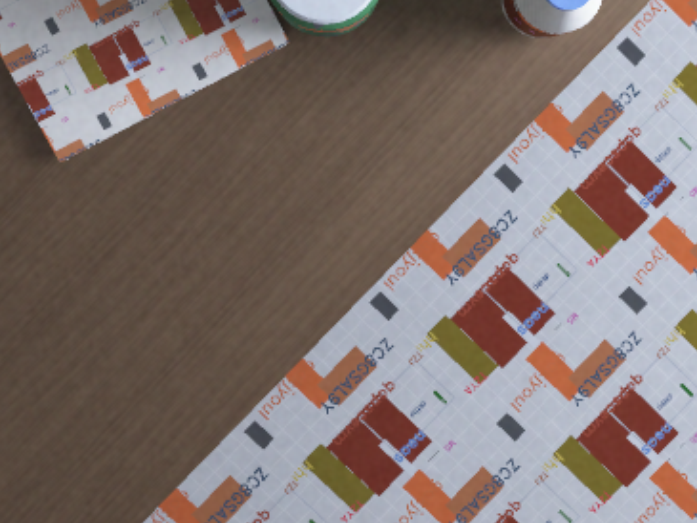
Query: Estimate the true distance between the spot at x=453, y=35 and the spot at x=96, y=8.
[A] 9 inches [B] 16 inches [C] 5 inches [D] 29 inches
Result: A
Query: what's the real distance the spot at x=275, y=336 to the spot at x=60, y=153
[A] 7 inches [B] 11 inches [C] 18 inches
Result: A
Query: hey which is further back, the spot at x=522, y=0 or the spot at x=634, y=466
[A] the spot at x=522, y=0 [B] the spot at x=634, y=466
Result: B
